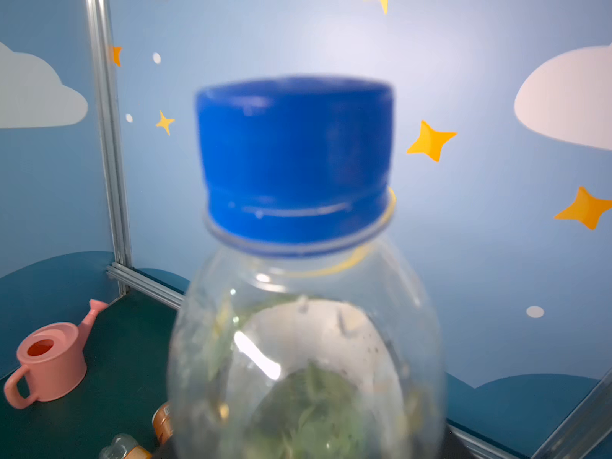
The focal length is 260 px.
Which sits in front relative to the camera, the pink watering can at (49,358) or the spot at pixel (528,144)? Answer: the spot at pixel (528,144)
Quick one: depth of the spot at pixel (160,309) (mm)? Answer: 817 mm
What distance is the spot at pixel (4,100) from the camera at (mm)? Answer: 465 mm
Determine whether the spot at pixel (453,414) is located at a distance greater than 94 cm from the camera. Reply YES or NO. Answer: NO
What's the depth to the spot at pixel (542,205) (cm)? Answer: 41.4 cm
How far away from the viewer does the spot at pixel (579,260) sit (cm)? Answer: 42.5 cm
